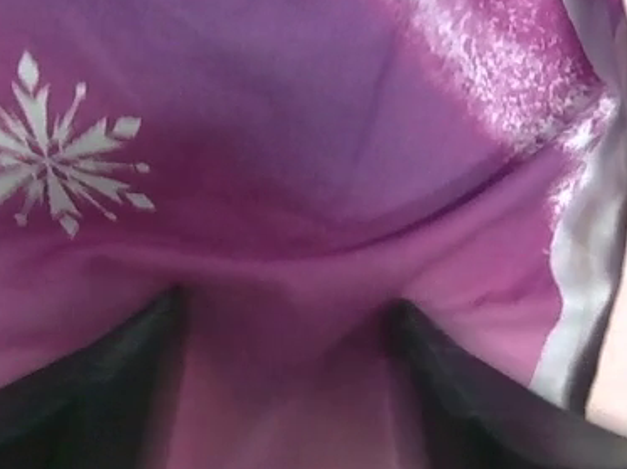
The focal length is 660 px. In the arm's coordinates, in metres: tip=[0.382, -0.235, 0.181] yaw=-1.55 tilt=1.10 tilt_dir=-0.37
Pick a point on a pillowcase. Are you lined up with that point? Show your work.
Pillowcase: at (281, 126)
Going straight down, the gripper lands at: (285, 309)
Gap right in the image ≈ -0.010 m
Gap up in the image ≈ 0.038 m
Image right, in the arm's axes = (cos(yaw), sin(yaw)) = (cos(-1.55), sin(-1.55)) = (0.021, -1.000)
Image up, in the arm's axes = (-sin(yaw), cos(yaw)) = (1.000, 0.021)
Move = gap right × image right + gap up × image up = -0.010 × (0.021, -1.000) + 0.038 × (1.000, 0.021) = (0.038, 0.011) m
Target = tip + move = (0.382, -0.235) + (0.038, 0.011) = (0.420, -0.224) m
Distance to move = √(0.038² + 0.011²) = 0.040 m
Lined up (within 0.02 m)? 0.040 ≥ 0.02, so no
